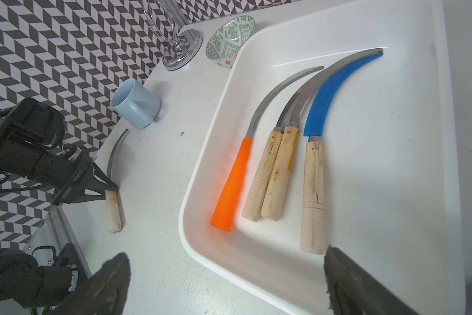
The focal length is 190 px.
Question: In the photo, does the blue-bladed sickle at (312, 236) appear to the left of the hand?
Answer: Nope

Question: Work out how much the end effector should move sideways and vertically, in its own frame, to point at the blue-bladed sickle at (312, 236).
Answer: The sideways and vertical offset from the gripper's axis to the blue-bladed sickle at (312, 236) is 10.5 centimeters to the right and 8.2 centimeters down.

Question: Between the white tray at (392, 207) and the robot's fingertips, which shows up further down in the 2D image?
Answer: In the 2D image, the robot's fingertips appear further down.

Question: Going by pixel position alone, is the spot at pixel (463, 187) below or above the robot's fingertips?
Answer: The spot at pixel (463, 187) appears above the robot's fingertips in the picture.

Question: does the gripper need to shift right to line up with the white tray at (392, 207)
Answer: Yep

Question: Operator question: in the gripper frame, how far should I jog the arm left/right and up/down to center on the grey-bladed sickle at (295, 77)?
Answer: You'd move 14.3 centimeters to the right and 4.2 centimeters up.

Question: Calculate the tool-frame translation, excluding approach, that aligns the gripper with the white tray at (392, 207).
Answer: The alignment correction needed for the white tray at (392, 207) in the gripper's frame is 18.5 centimeters to the right and 5.2 centimeters down.

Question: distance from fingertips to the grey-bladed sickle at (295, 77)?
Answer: Something like 33.3 centimeters.

